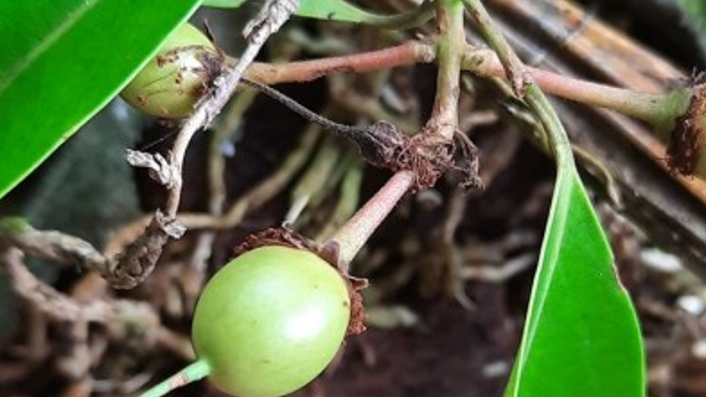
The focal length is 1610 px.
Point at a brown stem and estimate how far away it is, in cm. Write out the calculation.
Location: (591, 92)
Endpoints: (464, 61), (681, 114)
Apparent size = sqrt((681 - 464)**2 + (114 - 61)**2) = 223 px
True size ~ 2.1 cm
Depth = focal length * true size / apparent size = 1610 * 2.1 / 223 = 15.2 cm
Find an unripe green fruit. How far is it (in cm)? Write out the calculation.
Location: (270, 320)
Endpoints: (209, 374), (335, 266)
Apparent size = sqrt((335 - 209)**2 + (374 - 266)**2) = 166 px
True size ~ 1.3 cm
Depth = focal length * true size / apparent size = 1610 * 1.3 / 166 = 12.6 cm
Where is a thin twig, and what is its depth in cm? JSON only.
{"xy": [247, 65], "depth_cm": 14.0}
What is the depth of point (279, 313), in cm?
12.2
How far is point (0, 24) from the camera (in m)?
0.138
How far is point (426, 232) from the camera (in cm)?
20.5
